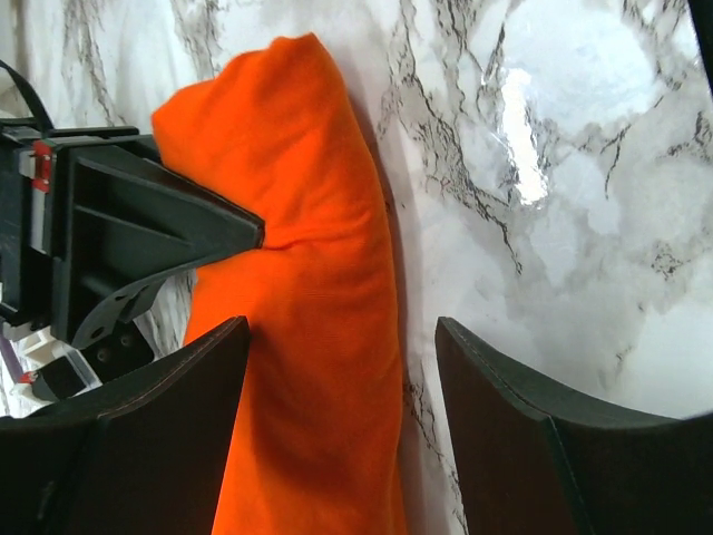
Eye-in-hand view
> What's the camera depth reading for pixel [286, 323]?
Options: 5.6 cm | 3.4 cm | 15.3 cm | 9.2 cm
15.3 cm
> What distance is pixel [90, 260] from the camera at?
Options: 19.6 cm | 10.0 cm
19.6 cm
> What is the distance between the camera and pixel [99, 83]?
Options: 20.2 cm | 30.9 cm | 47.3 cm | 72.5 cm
30.9 cm
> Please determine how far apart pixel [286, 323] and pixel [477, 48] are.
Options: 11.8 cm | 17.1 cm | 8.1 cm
11.8 cm
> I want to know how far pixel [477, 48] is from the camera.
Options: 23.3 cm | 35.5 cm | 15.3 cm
15.3 cm
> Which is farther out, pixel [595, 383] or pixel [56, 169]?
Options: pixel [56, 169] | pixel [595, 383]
pixel [56, 169]
